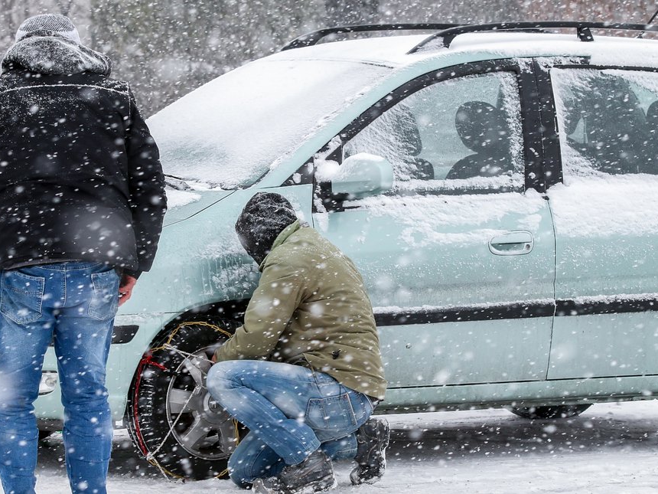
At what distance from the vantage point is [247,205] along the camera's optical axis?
915 centimetres

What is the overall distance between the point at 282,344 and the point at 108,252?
1.78 meters

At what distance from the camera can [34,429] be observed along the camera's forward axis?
7725 millimetres

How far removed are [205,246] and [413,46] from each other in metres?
1.73

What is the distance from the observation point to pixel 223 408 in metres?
9.31

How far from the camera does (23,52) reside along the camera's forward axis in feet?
24.9

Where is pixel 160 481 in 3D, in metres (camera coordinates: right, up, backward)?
(-0.66, -0.92, -9.65)

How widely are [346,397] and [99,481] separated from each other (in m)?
1.53

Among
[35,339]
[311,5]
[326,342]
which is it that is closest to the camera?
[35,339]

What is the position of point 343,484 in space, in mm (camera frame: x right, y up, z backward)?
(59, -933, -9650)

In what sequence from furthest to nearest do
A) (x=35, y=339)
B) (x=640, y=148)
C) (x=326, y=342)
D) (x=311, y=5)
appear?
(x=311, y=5)
(x=640, y=148)
(x=326, y=342)
(x=35, y=339)

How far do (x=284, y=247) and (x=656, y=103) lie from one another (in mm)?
2802

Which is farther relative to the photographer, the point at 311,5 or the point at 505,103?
the point at 311,5

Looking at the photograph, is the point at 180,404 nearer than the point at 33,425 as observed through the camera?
No

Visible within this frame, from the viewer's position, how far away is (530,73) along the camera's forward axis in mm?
10611

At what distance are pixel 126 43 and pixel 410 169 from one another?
67.2ft

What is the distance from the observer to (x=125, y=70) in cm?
3018

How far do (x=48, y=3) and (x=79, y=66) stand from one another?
2220cm

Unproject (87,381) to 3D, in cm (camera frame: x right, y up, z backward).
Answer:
(-75, -42, -766)

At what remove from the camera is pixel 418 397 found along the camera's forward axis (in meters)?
9.86

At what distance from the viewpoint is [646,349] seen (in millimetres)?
10523

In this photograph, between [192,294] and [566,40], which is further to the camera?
[566,40]

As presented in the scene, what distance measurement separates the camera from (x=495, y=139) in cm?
1038
